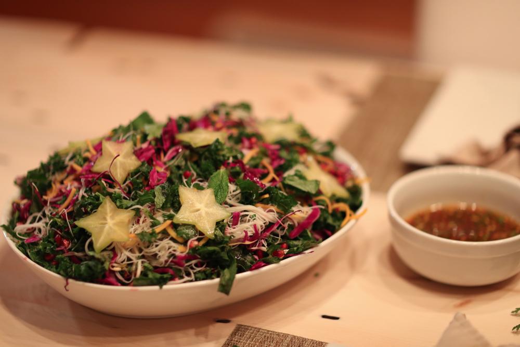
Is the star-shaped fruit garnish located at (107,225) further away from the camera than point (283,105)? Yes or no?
No.

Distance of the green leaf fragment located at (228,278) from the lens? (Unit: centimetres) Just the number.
92.4

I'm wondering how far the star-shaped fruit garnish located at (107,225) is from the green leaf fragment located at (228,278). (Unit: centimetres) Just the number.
14.6

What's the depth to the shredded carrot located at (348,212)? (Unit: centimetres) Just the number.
104.9

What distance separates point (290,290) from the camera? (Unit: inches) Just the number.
41.2

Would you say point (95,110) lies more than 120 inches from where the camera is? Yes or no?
No.

